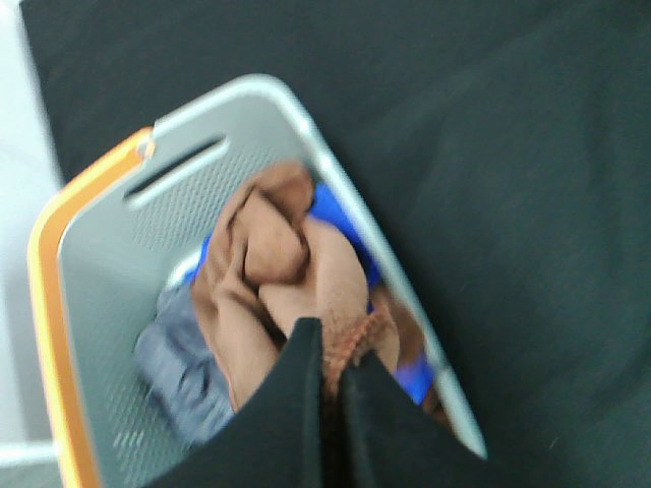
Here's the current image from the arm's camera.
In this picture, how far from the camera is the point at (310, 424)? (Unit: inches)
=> About 2.9 inches.
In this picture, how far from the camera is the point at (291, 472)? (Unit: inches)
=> About 2.4 inches.
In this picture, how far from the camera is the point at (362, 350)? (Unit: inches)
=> About 3.8 inches.
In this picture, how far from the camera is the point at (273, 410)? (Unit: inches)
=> About 3.1 inches.
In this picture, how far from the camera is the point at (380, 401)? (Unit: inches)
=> About 3.2 inches.
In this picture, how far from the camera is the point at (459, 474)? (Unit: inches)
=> About 2.4 inches.
